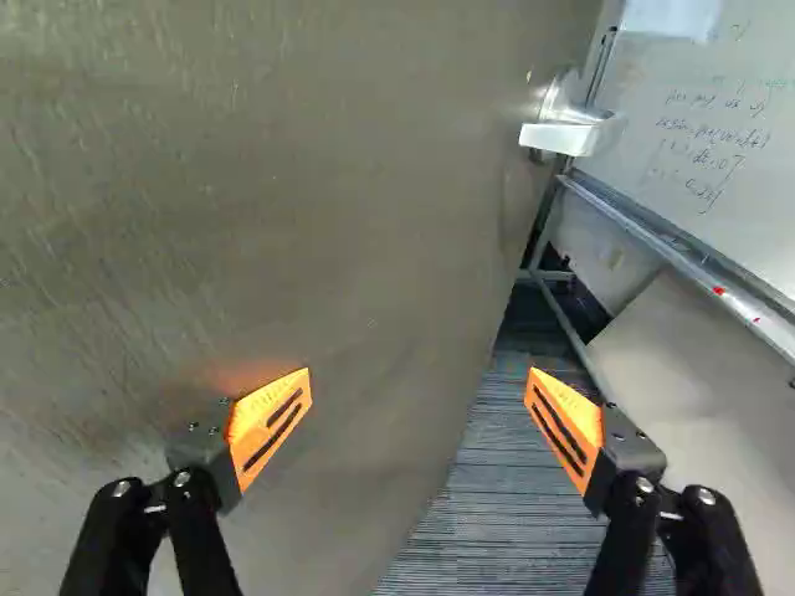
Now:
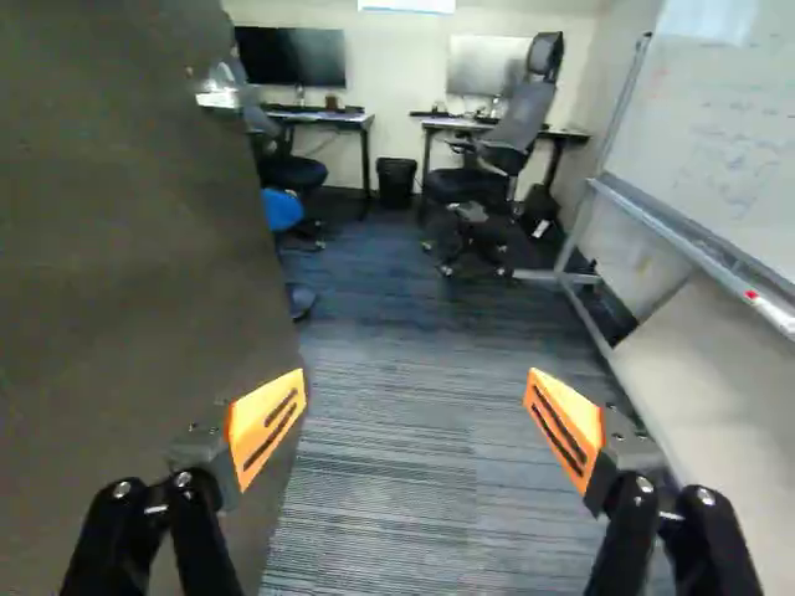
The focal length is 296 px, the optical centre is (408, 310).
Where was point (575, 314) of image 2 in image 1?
[550, 312]
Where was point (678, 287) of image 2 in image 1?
[648, 282]
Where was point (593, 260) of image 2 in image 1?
[566, 256]
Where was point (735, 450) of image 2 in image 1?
[709, 445]
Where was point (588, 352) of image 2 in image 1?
[561, 348]
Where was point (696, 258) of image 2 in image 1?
[664, 254]
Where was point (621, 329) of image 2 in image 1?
[594, 325]
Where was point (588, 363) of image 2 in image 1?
[562, 359]
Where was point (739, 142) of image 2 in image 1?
[705, 135]
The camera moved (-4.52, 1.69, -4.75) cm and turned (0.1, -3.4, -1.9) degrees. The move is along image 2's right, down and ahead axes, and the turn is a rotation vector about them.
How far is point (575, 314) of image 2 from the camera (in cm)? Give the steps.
Same point in image 1: (550, 312)
Lens distortion: small
With the camera's turn undone = (550, 312) rotated by (-0.1, 3.4, 1.9) degrees = (572, 318)
Disparity in y = 318 - 314 = 4 px, too small to triangulate
Estimated depth ≈ 170.4 cm
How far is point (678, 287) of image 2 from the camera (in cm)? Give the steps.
Same point in image 1: (648, 282)
Lens distortion: small
With the camera's turn undone = (648, 282) rotated by (-0.1, 3.4, 1.9) degrees = (679, 290)
Disparity in y = 290 - 287 = 3 px, too small to triangulate
Estimated depth ≈ 127.4 cm
